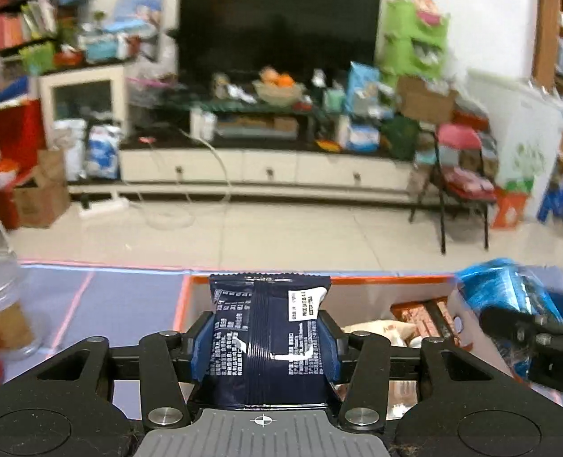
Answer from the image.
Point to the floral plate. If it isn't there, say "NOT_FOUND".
NOT_FOUND
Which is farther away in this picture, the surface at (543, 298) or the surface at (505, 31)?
the surface at (505, 31)
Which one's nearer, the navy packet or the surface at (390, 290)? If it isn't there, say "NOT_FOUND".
the navy packet
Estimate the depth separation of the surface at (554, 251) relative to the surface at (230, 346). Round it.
~136 cm
